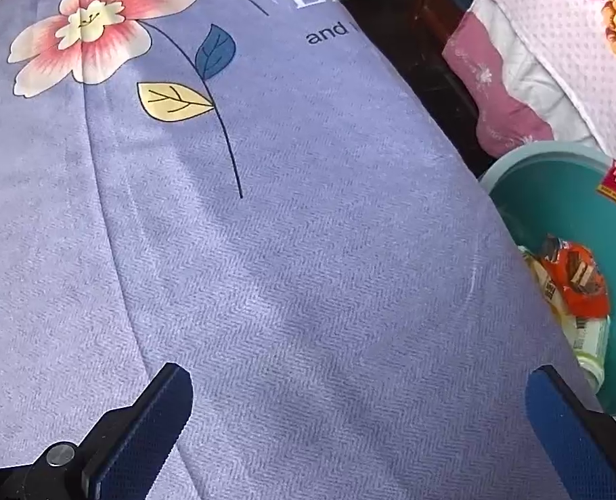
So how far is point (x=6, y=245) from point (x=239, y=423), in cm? Around 15.9 centimeters, point to point.
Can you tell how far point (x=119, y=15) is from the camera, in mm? Maybe 267 millimeters.
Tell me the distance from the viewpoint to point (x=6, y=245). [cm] Roughly 18.6 centimeters from the viewpoint.
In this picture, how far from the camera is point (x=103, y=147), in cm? 21.3 centimeters or so.
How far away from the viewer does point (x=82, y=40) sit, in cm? Roughly 25.5 centimeters.
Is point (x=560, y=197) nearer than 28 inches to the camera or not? Yes
